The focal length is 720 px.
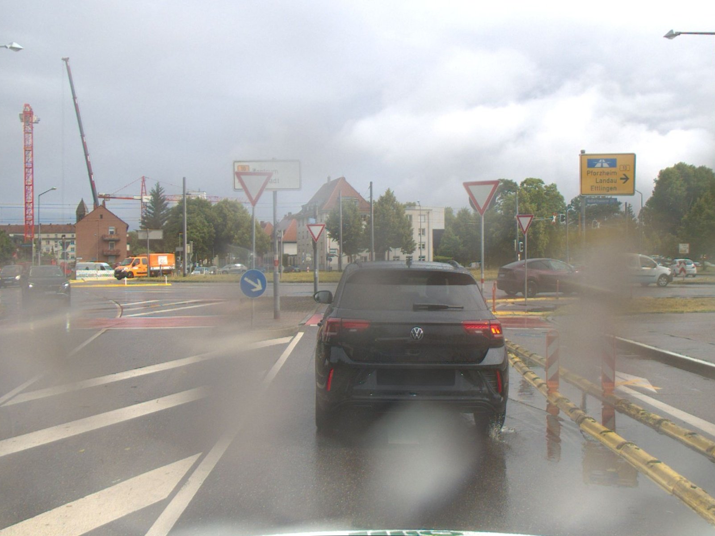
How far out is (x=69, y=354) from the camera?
13079 millimetres

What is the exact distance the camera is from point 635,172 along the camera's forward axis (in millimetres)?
19591

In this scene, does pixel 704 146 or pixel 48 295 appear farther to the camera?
pixel 48 295

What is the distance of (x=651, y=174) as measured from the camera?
19380mm

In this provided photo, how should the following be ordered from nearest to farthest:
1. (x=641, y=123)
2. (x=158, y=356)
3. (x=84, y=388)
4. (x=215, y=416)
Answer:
(x=215, y=416), (x=84, y=388), (x=158, y=356), (x=641, y=123)

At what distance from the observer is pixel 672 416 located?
6.99m

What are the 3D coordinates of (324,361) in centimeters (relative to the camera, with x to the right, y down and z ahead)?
(-28, 75, 609)

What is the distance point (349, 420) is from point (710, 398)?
16.0 ft

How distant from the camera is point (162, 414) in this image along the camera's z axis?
24.3 ft

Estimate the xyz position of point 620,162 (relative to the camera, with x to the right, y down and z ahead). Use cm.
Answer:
(717, -274, 1960)

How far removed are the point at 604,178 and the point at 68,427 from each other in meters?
16.3

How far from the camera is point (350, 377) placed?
606 centimetres

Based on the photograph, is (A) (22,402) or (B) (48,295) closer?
(A) (22,402)

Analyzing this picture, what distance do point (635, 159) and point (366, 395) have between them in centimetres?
1590

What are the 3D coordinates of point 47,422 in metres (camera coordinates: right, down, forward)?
(-3.07, 1.46, 7.19)

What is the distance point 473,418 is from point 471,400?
0.15 m

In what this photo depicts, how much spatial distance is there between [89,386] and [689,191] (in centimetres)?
1593

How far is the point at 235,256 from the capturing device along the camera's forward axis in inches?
609

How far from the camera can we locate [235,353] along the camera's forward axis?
12.3 m

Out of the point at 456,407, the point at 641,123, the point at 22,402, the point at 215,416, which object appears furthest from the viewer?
the point at 641,123

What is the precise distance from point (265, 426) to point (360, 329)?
3.61ft

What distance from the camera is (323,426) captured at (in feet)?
19.7

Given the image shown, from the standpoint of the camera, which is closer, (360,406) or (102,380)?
(360,406)
